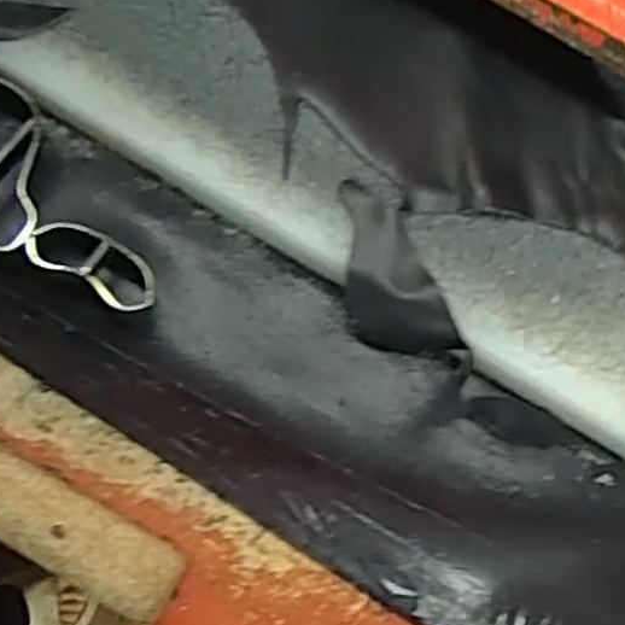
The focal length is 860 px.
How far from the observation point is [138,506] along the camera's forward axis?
473mm

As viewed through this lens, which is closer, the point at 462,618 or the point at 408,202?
the point at 462,618

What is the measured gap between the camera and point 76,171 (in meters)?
0.538

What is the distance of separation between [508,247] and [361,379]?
117mm

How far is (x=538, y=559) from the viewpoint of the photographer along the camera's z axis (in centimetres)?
48.7

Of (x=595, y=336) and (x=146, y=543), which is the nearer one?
(x=146, y=543)

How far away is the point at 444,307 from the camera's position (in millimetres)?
500

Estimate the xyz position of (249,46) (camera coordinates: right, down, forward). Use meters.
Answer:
(-0.039, -0.163, 0.531)

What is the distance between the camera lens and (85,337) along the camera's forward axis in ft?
1.638

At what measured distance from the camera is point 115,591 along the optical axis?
42.7 cm

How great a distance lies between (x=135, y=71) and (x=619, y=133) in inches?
11.80

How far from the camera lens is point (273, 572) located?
0.470 m

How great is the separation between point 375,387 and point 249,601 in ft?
0.469

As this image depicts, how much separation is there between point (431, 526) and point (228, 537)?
0.113 m

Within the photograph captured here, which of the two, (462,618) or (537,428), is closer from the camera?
(462,618)

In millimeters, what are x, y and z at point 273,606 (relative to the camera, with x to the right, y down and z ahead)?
(-21, 158, 465)

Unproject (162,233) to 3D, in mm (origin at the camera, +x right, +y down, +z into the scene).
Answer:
(-92, -49, 533)

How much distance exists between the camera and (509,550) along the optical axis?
0.486 metres

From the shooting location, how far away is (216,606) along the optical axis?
462 mm

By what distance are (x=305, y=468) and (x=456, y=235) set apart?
16.2 centimetres
